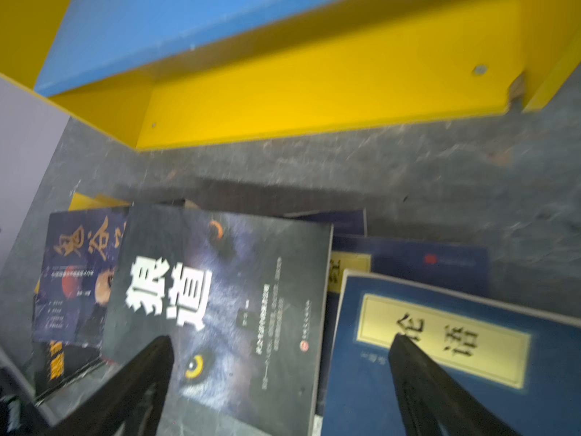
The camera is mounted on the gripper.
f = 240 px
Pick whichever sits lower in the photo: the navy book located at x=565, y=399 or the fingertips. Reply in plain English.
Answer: In the photo, the navy book located at x=565, y=399 appears lower than the fingertips.
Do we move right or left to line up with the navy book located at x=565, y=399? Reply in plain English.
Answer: To bring the tool in line with the navy book located at x=565, y=399, nudge it right.
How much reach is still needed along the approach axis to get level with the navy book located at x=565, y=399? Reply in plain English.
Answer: The approach depth from the fingertips to the navy book located at x=565, y=399 is about 10 millimetres.
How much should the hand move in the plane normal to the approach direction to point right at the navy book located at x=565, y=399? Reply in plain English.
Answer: The in-plane displacement from the gripper axis to the navy book located at x=565, y=399 amounts to 153 millimetres to the right and 55 millimetres down.
